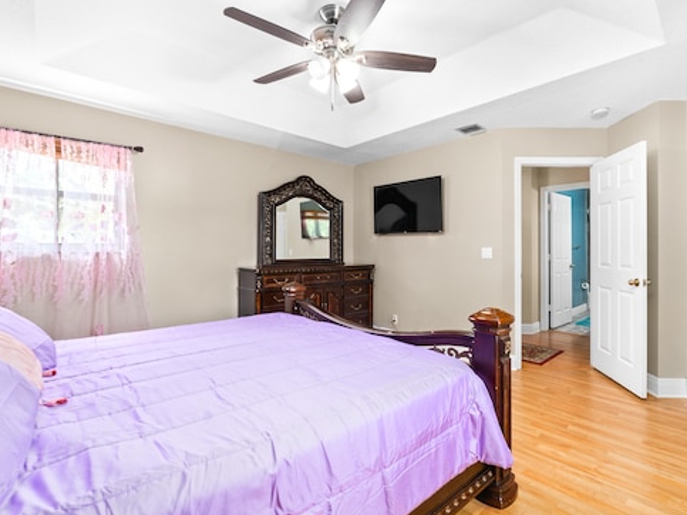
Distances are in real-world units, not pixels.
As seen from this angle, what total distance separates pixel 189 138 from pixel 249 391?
315cm

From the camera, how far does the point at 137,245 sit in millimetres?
3471

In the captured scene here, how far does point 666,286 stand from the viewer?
2.87m

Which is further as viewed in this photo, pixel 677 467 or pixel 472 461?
pixel 677 467

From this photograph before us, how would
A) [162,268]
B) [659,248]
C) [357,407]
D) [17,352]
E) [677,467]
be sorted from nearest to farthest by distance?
1. [357,407]
2. [17,352]
3. [677,467]
4. [659,248]
5. [162,268]

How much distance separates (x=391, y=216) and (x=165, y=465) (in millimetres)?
3940

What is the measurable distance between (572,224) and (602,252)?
2945mm

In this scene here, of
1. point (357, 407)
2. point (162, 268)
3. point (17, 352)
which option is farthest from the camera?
point (162, 268)

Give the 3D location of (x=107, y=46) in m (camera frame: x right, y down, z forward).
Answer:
(-1.61, -1.46, 2.66)

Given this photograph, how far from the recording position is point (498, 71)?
8.95ft

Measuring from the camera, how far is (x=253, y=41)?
108 inches

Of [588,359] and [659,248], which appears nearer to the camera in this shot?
[659,248]

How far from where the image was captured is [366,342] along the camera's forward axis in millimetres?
2061

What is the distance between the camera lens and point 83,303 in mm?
3264

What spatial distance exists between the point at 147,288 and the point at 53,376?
2030 mm

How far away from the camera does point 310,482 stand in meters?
1.08

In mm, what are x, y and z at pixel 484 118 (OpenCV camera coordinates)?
(1322, -1296, 3303)

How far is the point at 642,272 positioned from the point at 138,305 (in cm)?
426

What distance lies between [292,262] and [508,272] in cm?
242

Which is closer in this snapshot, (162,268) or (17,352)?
(17,352)

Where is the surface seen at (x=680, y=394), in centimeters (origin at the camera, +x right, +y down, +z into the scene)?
(272, 110, 281)

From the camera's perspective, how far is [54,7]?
2156mm

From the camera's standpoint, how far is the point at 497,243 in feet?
11.9
